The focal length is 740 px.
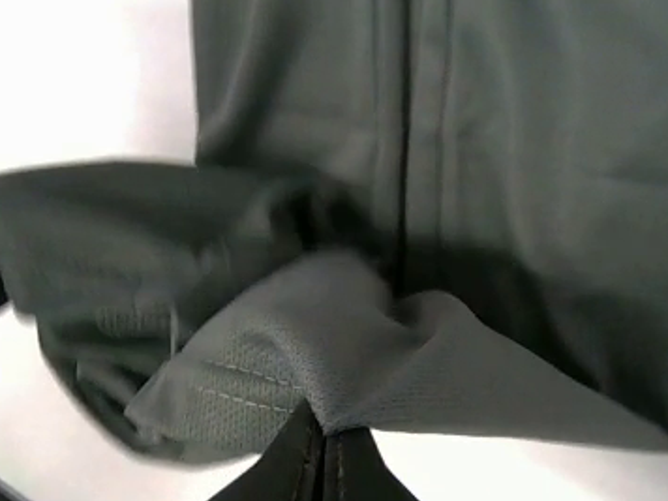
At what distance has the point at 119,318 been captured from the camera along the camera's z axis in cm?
20.2

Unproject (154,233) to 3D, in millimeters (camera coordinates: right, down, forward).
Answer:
(-49, -4, 204)

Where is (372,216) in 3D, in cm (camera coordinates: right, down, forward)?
(1.5, -1.2, 28.3)

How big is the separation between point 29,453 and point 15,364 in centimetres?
7.7

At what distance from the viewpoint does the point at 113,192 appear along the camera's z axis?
0.721 feet

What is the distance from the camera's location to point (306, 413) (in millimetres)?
132

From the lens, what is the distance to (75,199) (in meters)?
0.21

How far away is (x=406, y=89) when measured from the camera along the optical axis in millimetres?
265

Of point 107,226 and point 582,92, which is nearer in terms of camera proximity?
point 107,226

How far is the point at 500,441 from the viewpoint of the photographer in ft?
0.93

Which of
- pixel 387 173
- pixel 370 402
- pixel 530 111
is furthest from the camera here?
pixel 387 173

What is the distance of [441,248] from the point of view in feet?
0.88

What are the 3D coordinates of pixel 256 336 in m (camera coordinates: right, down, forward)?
(-0.016, 0.018, 0.153)

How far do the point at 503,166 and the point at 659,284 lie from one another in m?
0.06

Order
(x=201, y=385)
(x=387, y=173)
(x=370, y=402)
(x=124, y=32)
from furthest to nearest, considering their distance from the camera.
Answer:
(x=124, y=32), (x=387, y=173), (x=201, y=385), (x=370, y=402)

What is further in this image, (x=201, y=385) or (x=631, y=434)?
(x=631, y=434)

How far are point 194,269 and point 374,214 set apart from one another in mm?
103

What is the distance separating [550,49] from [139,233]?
136 millimetres

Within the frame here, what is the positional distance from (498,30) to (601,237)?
0.241 ft

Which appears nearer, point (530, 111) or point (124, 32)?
point (530, 111)

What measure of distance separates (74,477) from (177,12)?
33.1cm

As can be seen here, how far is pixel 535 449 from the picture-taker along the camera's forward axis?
10.82 inches

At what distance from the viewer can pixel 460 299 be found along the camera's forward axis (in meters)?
0.27
